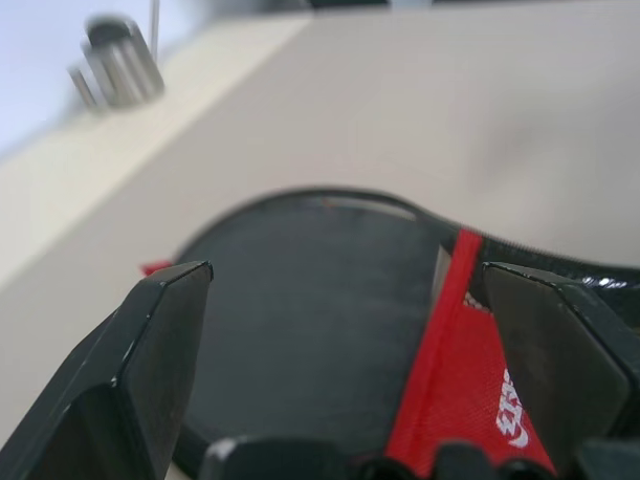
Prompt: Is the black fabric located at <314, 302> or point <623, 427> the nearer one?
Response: point <623, 427>

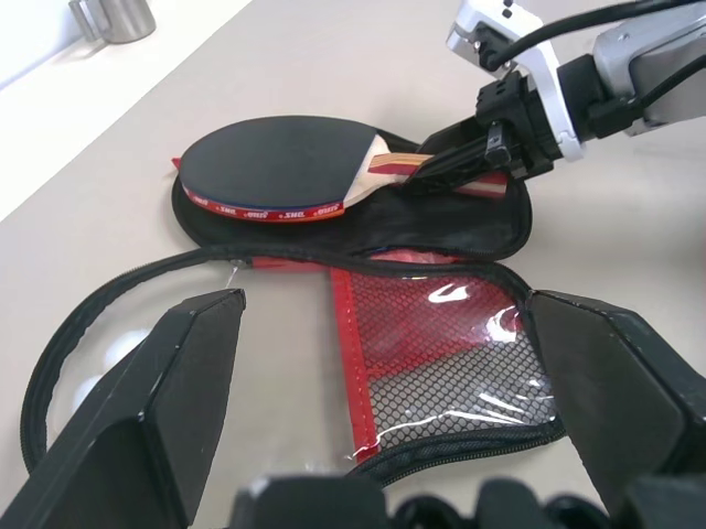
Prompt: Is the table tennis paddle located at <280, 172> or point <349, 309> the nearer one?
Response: point <349, 309>

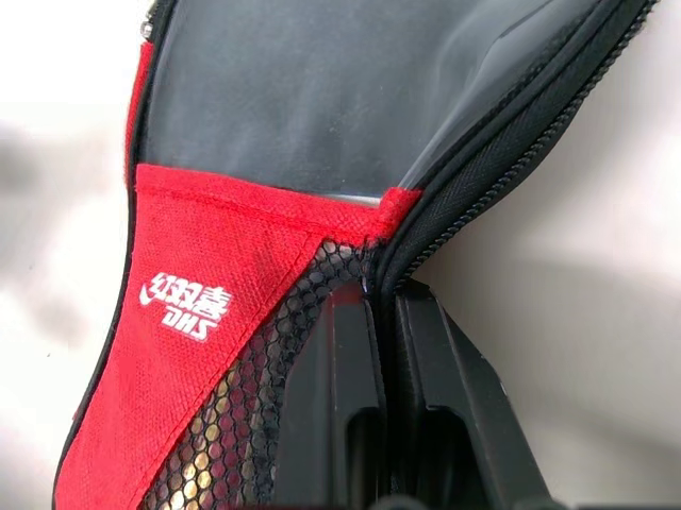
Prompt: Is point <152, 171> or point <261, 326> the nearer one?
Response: point <261, 326>

